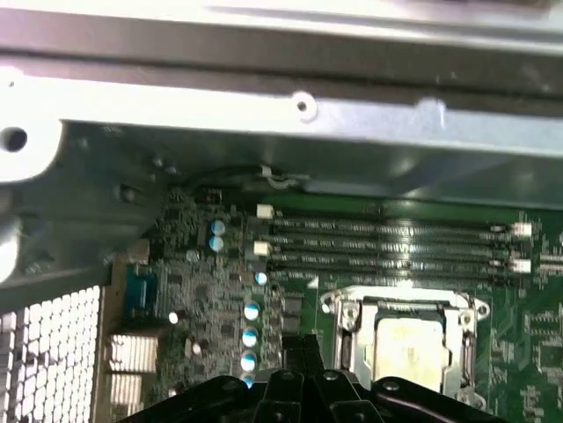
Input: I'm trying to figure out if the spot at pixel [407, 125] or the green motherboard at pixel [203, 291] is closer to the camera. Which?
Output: spot at pixel [407, 125]
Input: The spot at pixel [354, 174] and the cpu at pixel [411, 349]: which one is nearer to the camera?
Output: spot at pixel [354, 174]
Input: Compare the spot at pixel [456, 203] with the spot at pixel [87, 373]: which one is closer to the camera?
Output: spot at pixel [87, 373]
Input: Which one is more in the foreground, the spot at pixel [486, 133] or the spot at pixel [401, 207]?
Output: spot at pixel [486, 133]
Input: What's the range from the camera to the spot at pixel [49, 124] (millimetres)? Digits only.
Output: 61
